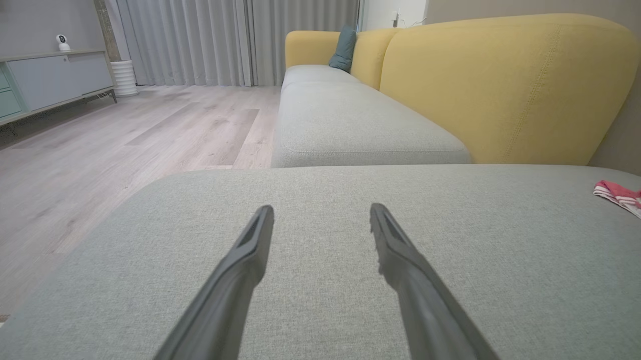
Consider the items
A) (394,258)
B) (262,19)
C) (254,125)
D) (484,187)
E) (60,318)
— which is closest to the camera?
(394,258)

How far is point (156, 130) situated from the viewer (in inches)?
68.00

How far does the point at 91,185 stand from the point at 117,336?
1.252m

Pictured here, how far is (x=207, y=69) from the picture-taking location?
3320mm

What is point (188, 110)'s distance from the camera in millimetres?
2246

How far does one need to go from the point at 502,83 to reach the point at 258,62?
3.392 metres

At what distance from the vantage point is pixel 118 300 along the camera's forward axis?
0.719 feet

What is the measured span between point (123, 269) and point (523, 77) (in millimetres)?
846

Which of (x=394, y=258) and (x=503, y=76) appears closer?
(x=394, y=258)

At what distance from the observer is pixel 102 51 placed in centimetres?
219.9

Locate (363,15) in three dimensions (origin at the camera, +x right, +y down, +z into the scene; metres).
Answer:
(0.528, -2.157, 2.962)

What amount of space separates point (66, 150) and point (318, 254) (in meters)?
1.920

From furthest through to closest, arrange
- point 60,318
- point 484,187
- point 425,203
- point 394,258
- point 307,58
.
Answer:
point 307,58 > point 484,187 > point 425,203 > point 60,318 > point 394,258

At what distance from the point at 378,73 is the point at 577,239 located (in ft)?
5.104

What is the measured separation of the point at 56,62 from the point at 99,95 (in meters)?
0.918

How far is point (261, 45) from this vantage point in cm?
326.2

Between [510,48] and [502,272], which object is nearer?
[502,272]

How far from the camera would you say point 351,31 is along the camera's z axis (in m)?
2.116

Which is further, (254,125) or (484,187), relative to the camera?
(254,125)

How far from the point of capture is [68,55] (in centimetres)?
183.0

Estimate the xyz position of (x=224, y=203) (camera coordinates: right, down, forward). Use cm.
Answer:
(-13.7, 1.8, 35.0)

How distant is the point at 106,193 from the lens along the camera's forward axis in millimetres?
1026

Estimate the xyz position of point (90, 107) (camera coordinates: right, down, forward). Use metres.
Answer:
(-2.213, -0.806, 2.264)
